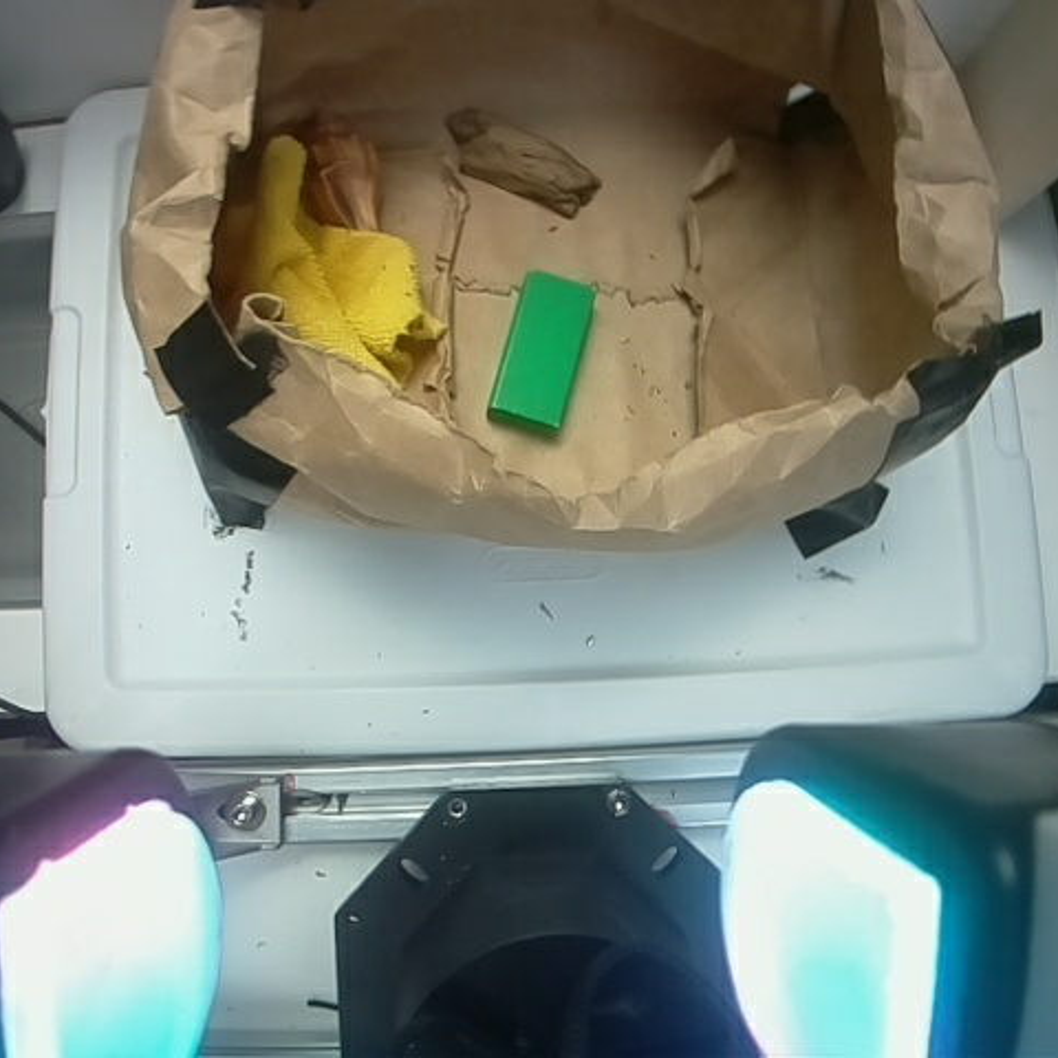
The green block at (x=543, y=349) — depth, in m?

0.287 metres

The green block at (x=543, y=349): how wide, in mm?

31 millimetres

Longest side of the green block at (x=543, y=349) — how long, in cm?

6.2 centimetres

